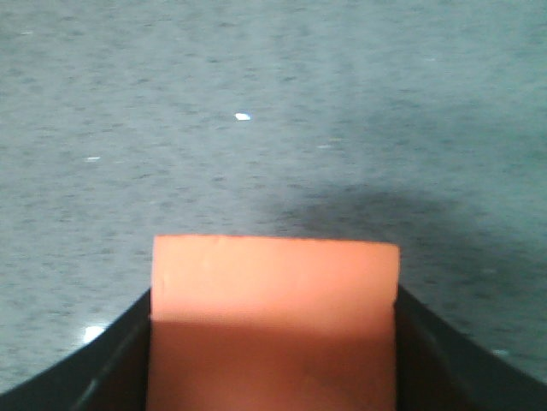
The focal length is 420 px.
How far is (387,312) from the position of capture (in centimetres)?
9.2

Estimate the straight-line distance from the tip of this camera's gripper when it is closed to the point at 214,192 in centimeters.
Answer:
12.5

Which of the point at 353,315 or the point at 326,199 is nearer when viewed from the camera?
the point at 353,315

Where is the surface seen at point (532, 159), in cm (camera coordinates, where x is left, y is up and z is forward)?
(-13.5, 1.8, 21.9)

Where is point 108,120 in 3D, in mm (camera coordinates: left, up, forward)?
(94, 44, 245)

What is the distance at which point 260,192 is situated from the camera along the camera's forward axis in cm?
22.9

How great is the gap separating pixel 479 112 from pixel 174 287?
0.197 meters

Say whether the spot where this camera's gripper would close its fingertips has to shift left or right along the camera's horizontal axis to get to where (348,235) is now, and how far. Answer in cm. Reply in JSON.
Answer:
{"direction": "right", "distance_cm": 3.8}

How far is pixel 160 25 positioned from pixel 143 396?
0.235m

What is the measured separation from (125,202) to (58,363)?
17.2 cm

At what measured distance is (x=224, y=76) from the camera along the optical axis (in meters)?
0.243

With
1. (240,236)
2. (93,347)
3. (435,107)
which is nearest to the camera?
(93,347)

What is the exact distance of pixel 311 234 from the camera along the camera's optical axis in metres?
0.223

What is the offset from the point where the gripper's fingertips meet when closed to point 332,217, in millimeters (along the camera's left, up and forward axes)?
(-30, 20, 107)

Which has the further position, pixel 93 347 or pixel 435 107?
pixel 435 107

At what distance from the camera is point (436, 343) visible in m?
0.074

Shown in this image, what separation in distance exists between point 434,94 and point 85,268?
211 mm

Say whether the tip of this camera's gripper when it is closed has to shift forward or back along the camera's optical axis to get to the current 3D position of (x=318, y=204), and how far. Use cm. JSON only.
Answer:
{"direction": "forward", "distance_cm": 10.9}

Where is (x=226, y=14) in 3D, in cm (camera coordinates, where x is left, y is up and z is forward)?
(2.6, 10.7, 25.0)

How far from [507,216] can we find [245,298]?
0.174 m

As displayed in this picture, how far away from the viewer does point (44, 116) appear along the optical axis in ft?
0.819

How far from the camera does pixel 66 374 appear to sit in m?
0.068

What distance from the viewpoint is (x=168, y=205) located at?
233 millimetres

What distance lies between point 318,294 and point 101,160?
18.6 centimetres

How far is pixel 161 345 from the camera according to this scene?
3.41 inches

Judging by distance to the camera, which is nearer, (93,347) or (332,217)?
(93,347)

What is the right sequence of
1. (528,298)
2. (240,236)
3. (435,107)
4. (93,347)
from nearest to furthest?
1. (93,347)
2. (240,236)
3. (528,298)
4. (435,107)
